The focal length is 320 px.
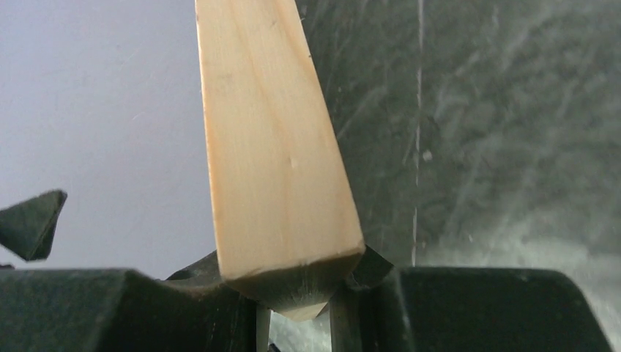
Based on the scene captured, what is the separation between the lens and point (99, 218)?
57.8cm

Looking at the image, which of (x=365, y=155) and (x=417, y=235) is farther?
(x=365, y=155)

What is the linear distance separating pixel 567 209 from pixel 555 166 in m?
0.020

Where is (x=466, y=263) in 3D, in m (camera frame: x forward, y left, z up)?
(0.189, -0.090, -0.053)

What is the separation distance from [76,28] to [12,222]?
1.323ft

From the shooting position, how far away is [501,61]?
0.173 metres

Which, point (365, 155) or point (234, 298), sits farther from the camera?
point (365, 155)

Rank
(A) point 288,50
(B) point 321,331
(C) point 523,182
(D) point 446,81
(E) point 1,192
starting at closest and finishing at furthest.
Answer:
(A) point 288,50 < (C) point 523,182 < (D) point 446,81 < (B) point 321,331 < (E) point 1,192

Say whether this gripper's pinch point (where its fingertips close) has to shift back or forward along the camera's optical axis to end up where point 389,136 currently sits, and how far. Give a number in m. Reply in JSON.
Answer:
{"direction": "forward", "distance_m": 0.100}

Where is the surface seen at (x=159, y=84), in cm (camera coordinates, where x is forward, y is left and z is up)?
(62.2, 30.9, 17.7)

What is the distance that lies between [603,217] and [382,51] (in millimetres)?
184

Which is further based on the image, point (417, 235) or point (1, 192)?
point (1, 192)

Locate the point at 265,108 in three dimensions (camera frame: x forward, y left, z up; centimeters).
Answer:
(8.3, 1.3, 1.7)

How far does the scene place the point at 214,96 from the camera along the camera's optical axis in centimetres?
8.6

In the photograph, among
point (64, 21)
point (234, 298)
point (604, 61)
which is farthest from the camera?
point (64, 21)

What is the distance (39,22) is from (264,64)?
0.671 metres

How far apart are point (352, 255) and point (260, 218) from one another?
21 millimetres

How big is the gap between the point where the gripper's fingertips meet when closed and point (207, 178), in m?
0.566

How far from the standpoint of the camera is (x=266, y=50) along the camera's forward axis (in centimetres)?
9.3

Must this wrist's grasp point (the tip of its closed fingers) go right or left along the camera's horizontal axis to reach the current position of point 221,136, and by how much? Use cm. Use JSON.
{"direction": "left", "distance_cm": 1.8}

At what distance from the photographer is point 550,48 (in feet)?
0.501

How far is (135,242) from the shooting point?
1.993 feet

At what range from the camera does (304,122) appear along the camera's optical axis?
0.081 metres

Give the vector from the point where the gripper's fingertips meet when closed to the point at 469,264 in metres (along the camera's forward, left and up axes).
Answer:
(0.039, -0.097, -0.035)

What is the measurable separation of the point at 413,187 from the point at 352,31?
16.1cm

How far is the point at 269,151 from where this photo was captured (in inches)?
3.02

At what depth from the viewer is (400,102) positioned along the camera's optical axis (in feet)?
0.786
